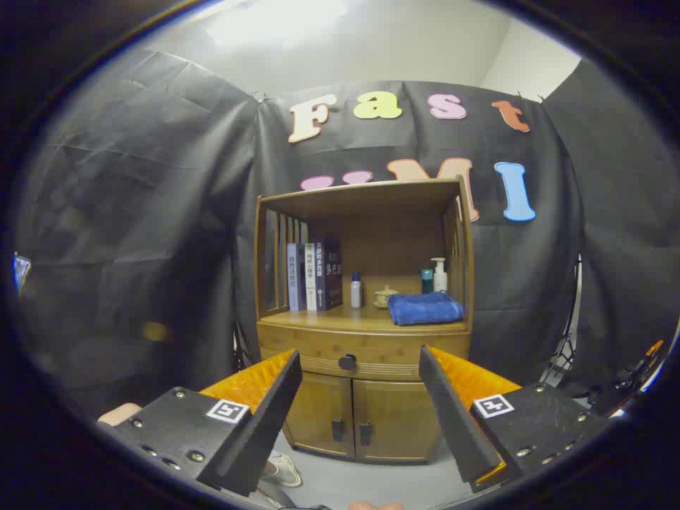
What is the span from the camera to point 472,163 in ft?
2.685

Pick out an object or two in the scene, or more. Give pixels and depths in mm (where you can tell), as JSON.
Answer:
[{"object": "dark round knob", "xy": [346, 362], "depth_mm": 471}, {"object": "pump bottle", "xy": [439, 275], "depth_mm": 704}, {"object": "small lidded cup", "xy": [385, 295]}, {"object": "shoe", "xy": [285, 469]}, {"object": "folded blue towel", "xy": [424, 308], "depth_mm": 512}, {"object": "countertop", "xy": [355, 321], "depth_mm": 593}]

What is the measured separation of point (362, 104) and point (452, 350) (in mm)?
1283

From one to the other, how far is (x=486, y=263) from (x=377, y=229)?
470 mm

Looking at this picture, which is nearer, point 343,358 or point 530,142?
point 343,358

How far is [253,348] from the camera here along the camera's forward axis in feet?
2.936

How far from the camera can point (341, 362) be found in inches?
18.62

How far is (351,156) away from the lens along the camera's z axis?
3.153 ft

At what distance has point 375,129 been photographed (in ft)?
3.084

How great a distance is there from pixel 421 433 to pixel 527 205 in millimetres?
1071

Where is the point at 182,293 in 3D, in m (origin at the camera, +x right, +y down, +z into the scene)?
(-0.571, 0.149, 0.684)

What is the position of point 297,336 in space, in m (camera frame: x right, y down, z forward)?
(-0.110, 0.232, 0.545)

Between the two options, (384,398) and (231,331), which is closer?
(384,398)

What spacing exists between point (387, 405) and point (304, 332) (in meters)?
0.304

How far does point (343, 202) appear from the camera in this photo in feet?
2.284

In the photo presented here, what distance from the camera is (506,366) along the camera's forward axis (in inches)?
28.01

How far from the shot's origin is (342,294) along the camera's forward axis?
0.884 m

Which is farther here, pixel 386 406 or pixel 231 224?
pixel 231 224
